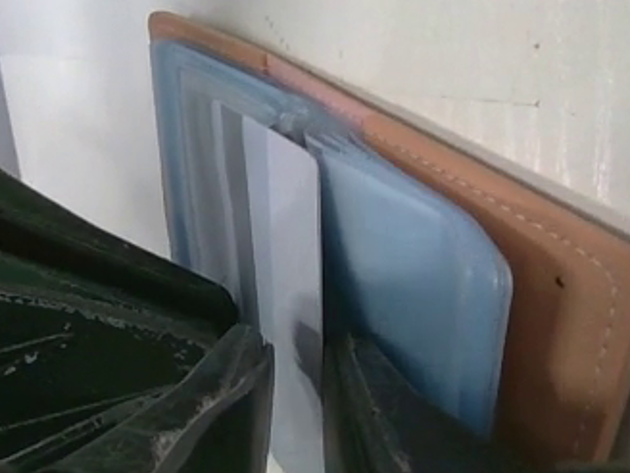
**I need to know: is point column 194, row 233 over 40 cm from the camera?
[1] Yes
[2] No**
2

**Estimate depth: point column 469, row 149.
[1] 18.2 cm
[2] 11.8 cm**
2

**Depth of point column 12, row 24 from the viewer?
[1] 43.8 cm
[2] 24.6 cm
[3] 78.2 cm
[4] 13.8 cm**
1

